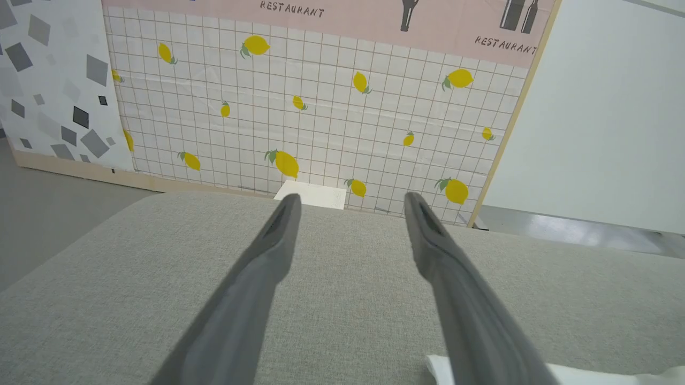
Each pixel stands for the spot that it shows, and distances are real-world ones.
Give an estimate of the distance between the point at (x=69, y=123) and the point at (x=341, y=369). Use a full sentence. As the crow flies, the point at (x=69, y=123) to the point at (x=341, y=369) is 121.9 centimetres.
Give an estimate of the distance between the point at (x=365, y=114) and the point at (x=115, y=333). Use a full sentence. As the crow flies, the point at (x=365, y=114) to the point at (x=115, y=333) is 72.9 centimetres.
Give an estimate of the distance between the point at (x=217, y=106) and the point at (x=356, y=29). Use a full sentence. As the crow flies, the point at (x=217, y=106) to the point at (x=356, y=29) is 47.5 centimetres.
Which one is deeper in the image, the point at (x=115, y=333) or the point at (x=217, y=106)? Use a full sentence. In terms of distance to the camera, between the point at (x=217, y=106) and the point at (x=115, y=333) the larger belongs to the point at (x=217, y=106).
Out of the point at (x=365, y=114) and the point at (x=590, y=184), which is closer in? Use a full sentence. Measured from the camera, the closer of the point at (x=365, y=114) and the point at (x=590, y=184) is the point at (x=365, y=114).
